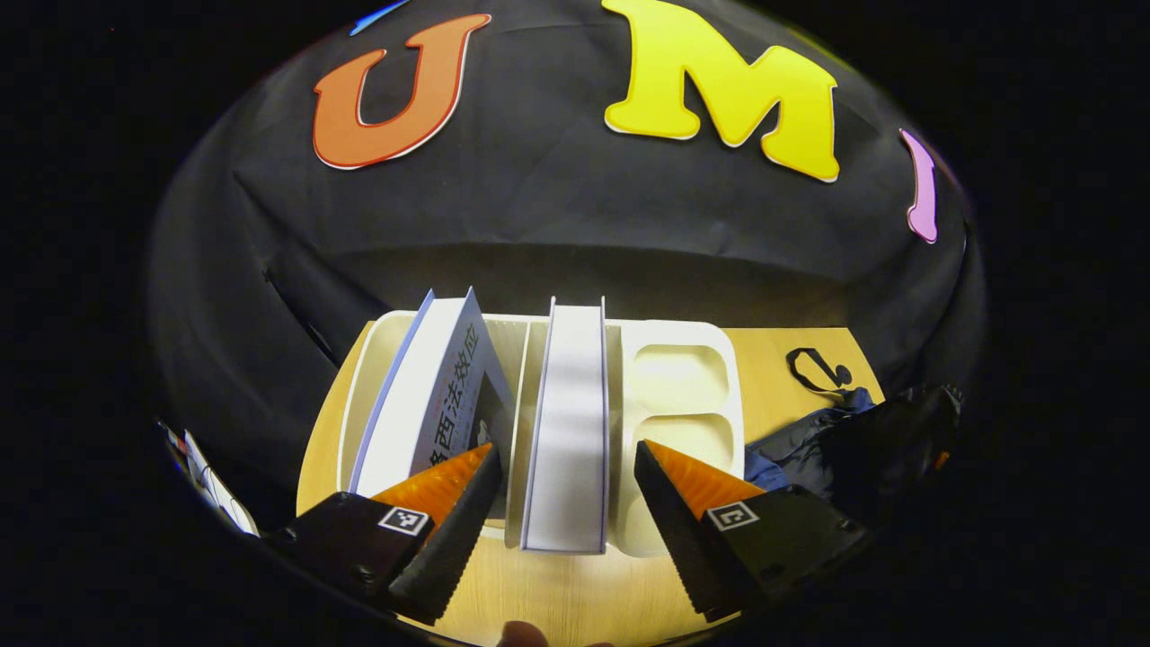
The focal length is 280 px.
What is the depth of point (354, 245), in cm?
31.7
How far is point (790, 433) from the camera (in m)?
0.28
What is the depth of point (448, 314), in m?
0.16
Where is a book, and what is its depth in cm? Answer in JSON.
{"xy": [564, 501], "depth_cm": 9.4}
